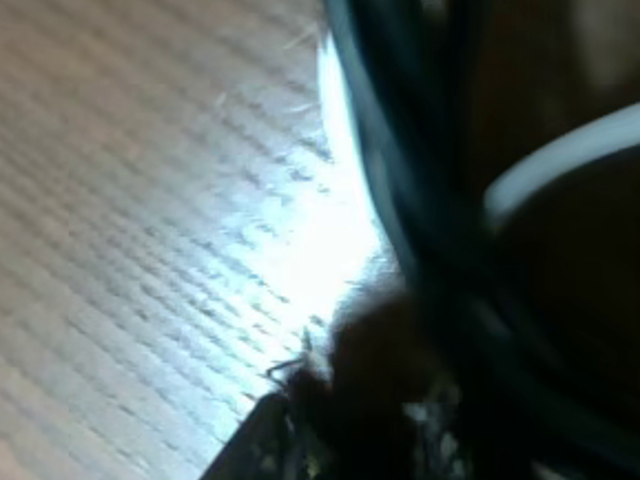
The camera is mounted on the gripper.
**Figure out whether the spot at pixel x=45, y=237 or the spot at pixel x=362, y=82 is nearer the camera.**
spot at pixel x=362, y=82

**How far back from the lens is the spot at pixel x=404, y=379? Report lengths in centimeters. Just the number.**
10.2

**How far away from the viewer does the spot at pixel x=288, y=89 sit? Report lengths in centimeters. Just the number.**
9.5

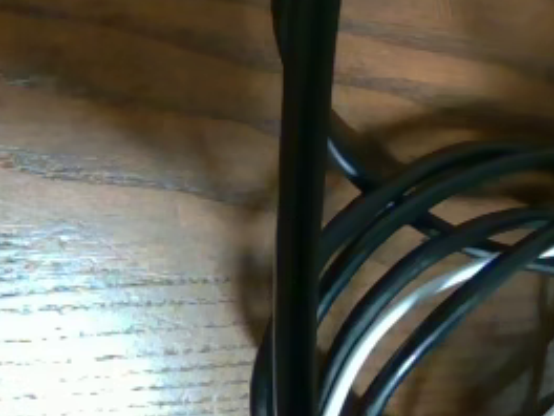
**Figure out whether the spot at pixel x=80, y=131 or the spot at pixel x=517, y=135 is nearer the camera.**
spot at pixel x=80, y=131

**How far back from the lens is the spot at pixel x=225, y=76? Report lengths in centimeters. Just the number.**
12.7

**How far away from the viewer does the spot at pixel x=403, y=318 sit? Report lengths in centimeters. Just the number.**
15.9

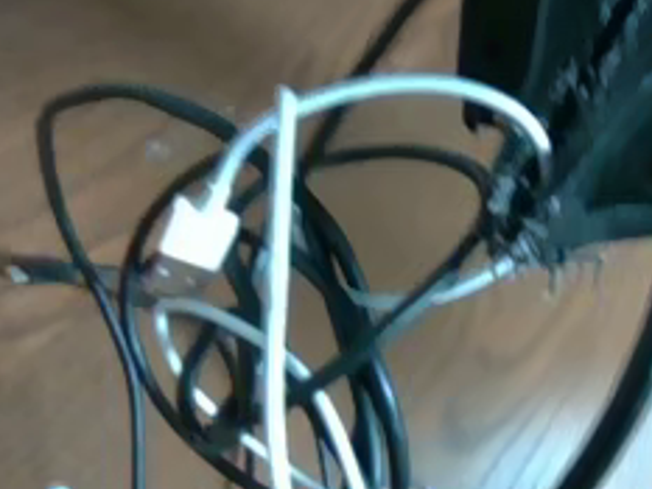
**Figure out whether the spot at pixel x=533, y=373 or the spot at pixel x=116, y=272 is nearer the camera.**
spot at pixel x=116, y=272

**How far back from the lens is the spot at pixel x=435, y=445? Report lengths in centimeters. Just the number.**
55.2

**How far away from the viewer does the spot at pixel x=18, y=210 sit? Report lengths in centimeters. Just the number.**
42.4

